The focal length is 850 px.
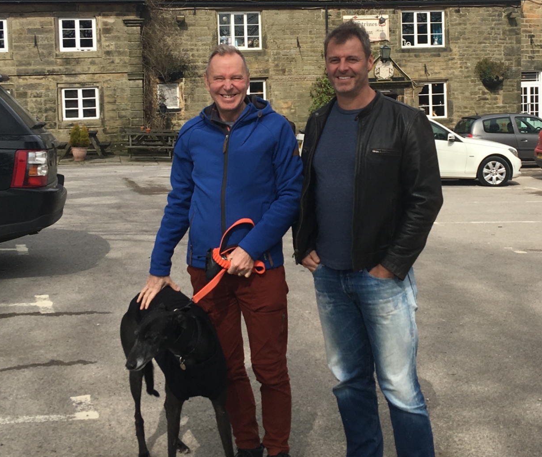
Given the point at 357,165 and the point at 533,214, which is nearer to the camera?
the point at 357,165

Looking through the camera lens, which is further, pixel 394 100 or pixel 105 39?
pixel 105 39

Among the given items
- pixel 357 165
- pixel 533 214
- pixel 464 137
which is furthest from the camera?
pixel 464 137

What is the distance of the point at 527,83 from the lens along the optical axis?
33.6 metres

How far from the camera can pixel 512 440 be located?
421cm

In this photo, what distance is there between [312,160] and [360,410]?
1.07 metres

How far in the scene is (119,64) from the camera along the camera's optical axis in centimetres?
3100

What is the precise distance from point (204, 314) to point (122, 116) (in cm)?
2844

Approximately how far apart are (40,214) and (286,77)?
24.4m

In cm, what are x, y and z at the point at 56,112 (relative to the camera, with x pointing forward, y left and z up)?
(3106, 775, 418)

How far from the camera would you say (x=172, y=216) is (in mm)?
3902

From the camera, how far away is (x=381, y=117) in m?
3.32

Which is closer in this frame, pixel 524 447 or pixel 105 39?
pixel 524 447

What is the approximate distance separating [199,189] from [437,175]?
1.05m

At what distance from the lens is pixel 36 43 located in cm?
3065

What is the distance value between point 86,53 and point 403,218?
2920 cm

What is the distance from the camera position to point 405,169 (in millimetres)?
3320

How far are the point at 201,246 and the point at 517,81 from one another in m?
31.1

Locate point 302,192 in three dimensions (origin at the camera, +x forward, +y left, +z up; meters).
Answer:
(3.50, -0.13, 0.15)

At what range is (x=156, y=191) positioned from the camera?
17.3 meters

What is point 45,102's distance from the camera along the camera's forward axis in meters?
31.0

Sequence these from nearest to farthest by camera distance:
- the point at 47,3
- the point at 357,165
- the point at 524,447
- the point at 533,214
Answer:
the point at 357,165, the point at 524,447, the point at 533,214, the point at 47,3

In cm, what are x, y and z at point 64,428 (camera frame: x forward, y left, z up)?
(452, 107, -104)
